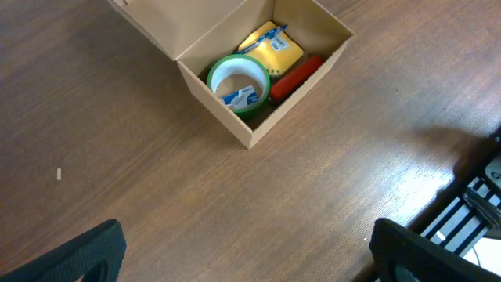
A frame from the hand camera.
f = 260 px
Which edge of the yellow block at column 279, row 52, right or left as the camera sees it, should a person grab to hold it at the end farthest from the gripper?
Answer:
Right.
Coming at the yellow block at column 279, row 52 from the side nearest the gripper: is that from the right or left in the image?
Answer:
Left.
